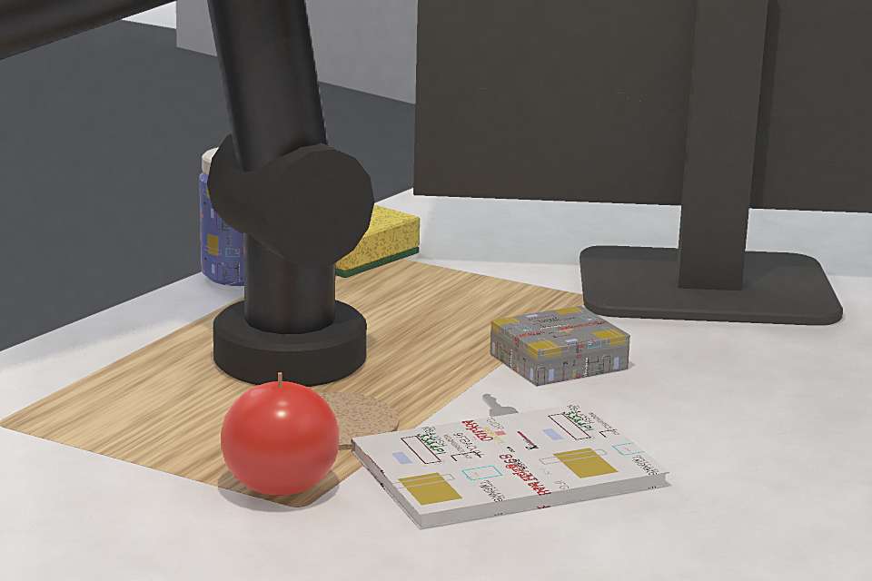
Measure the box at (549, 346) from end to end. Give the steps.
Physical size ≈ 10.8 cm
Opposite edges: (493, 356), (628, 334)
Size in pixels = √((628 - 493)² + (356 - 334)²) = 137 px
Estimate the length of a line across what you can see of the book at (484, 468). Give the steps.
Physical size ≈ 18.2 cm
Opposite edges: (380, 484), (636, 445)
Size in pixels = √((636 - 380)² + (484 - 445)²) = 259 px
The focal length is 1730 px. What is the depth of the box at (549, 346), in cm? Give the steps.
Depth = focal length · physical size / size in pixels = 1730 · 10.8 / 137 = 136.4 cm
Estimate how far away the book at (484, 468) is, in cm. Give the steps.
Depth = focal length · physical size / size in pixels = 1730 · 18.2 / 259 = 121.6 cm
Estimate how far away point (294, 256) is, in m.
1.262
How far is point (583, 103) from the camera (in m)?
1.477
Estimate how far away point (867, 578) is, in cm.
104.1
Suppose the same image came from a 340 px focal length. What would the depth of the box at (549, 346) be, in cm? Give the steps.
Depth = focal length · physical size / size in pixels = 340 · 10.8 / 137 = 26.8 cm
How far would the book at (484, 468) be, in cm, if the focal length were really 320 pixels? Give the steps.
Depth = focal length · physical size / size in pixels = 320 · 18.2 / 259 = 22.5 cm
